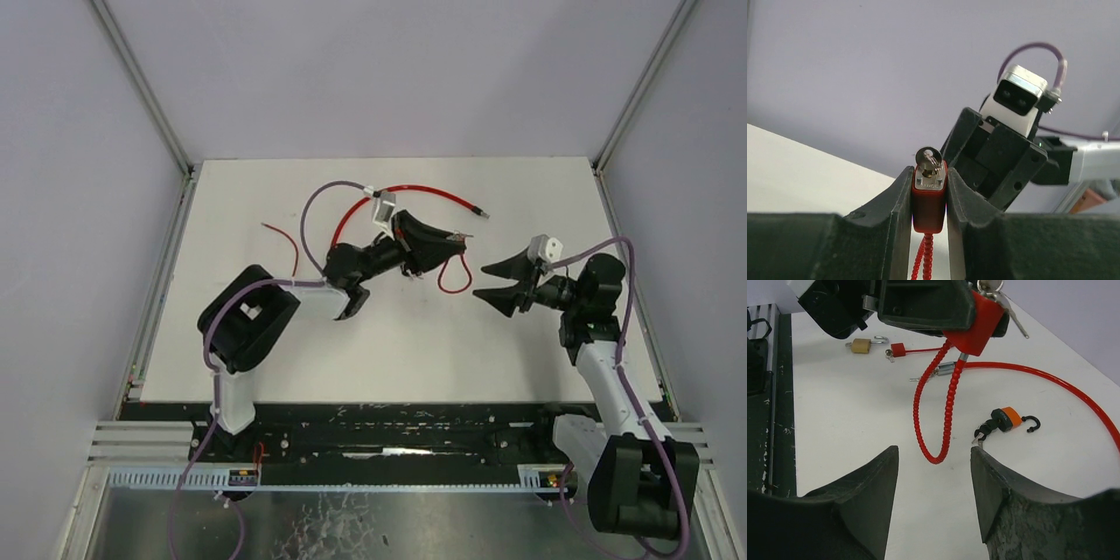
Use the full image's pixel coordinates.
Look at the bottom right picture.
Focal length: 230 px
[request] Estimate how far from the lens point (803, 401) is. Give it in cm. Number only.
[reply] 45.3
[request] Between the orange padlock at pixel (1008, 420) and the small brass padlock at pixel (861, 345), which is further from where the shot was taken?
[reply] small brass padlock
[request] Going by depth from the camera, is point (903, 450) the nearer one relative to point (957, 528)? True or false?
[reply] false
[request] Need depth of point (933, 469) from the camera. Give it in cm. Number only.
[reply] 37.5
